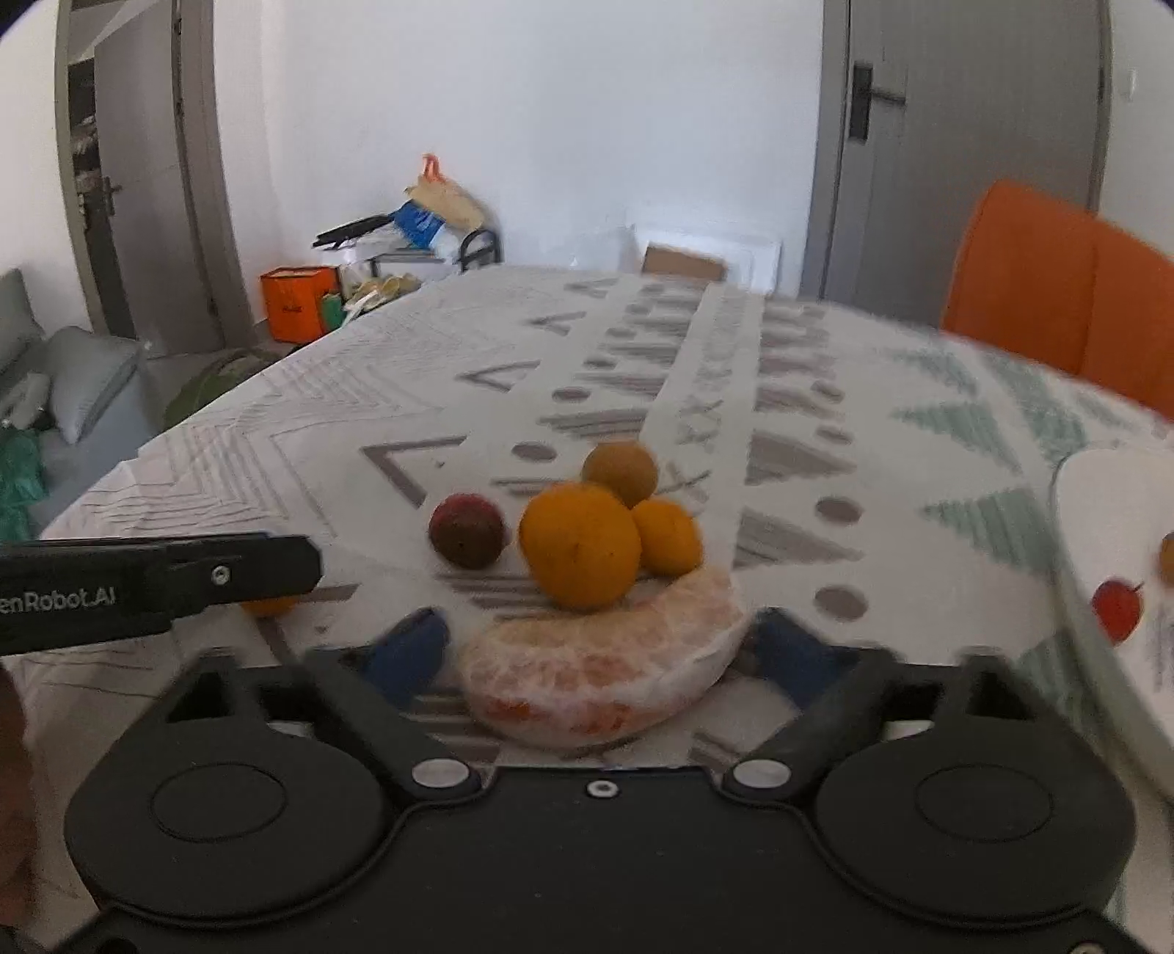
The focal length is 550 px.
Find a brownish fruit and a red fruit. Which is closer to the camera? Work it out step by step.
Brownish fruit: at (621, 472), depth: about 19.6 cm
Red fruit: at (467, 529), depth: about 17.3 cm
Compare the depths: 17.3 < 19.6
Answer: red fruit
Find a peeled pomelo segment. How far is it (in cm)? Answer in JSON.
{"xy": [602, 672], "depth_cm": 12.6}
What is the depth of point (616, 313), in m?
0.368
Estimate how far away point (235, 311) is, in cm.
210.4
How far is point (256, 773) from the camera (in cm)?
4.8
